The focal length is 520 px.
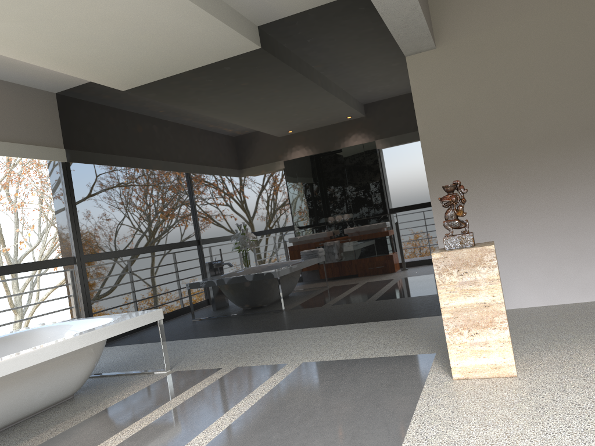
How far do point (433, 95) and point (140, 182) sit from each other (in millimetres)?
3193

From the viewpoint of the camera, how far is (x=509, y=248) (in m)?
4.33

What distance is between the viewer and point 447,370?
118 inches

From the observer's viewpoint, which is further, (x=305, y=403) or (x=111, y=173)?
(x=111, y=173)

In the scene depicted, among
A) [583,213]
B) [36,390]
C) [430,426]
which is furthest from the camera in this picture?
[583,213]

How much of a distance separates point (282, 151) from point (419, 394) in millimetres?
2930

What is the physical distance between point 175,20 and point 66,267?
6.91m

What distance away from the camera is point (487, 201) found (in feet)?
14.4

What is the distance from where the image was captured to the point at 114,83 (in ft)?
17.7

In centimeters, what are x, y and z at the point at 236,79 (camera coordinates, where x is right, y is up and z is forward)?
(-62, 139, 518)

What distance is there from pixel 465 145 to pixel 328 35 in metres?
1.63

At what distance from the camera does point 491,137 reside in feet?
14.3

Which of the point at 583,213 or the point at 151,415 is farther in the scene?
the point at 583,213

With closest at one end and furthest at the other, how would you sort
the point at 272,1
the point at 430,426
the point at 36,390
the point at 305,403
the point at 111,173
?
the point at 430,426 → the point at 305,403 → the point at 36,390 → the point at 272,1 → the point at 111,173

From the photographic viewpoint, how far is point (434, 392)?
105 inches

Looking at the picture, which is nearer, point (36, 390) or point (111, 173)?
point (36, 390)

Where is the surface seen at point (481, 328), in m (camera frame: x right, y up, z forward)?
(0.98, -0.59, 2.74)

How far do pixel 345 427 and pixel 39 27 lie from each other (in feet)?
11.8

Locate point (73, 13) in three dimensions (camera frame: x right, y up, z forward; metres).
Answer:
(-1.64, 1.50, 3.78)

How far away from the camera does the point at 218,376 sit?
371 centimetres

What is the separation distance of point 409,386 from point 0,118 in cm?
481

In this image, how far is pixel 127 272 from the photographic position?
5.73 meters

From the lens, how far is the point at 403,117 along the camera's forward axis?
460 centimetres
